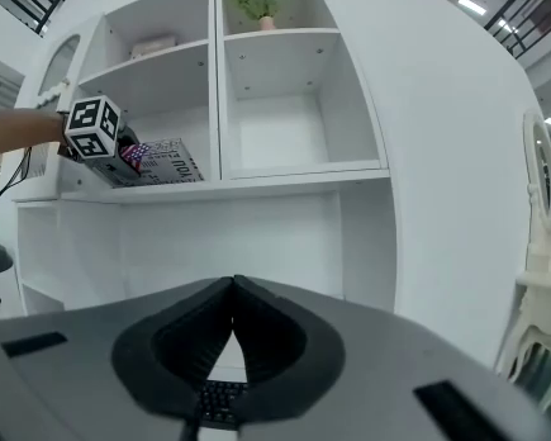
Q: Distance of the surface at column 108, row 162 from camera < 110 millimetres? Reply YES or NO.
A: NO
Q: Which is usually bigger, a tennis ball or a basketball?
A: A basketball.
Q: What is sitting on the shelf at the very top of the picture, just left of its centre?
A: It is a green plant in a small pinkish pot.
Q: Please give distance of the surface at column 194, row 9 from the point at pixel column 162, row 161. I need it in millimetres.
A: approx. 558 millimetres
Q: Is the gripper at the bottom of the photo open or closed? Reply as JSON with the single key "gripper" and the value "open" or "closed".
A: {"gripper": "closed"}
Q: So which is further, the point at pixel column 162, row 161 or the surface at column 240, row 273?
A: the surface at column 240, row 273
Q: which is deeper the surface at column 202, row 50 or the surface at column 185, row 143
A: the surface at column 185, row 143
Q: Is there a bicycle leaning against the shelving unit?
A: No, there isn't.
